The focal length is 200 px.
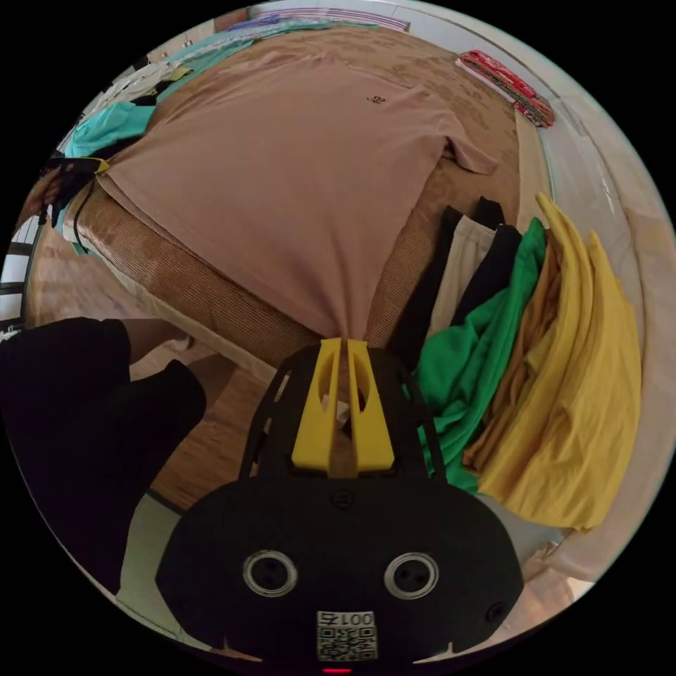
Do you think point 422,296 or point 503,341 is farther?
point 422,296

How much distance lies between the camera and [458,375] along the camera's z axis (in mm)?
179

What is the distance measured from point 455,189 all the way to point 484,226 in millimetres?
99

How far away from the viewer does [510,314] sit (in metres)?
0.159

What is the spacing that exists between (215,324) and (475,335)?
302 mm

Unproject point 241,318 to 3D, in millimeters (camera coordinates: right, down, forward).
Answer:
(-119, -32, 224)

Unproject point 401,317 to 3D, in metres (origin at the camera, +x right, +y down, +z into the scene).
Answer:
(0.082, -0.037, 0.253)

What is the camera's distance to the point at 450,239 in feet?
0.804

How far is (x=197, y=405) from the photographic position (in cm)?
32.9

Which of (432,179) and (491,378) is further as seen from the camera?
(432,179)

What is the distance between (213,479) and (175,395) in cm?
99.8

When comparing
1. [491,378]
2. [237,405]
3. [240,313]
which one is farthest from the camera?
[237,405]

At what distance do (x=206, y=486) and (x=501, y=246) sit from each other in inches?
61.17

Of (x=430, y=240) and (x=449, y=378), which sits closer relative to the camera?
(x=449, y=378)

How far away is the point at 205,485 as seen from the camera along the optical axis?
854 mm

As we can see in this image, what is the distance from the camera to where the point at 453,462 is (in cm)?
18.0

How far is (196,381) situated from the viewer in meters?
0.344

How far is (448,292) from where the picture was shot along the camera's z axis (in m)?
0.234

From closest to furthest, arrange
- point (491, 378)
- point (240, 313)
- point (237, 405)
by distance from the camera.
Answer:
point (491, 378)
point (240, 313)
point (237, 405)

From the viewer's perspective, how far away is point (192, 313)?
209 millimetres

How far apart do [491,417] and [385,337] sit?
0.164m

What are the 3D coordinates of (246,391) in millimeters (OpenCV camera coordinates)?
(-416, 207, 829)

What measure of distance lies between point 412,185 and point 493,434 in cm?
34.2
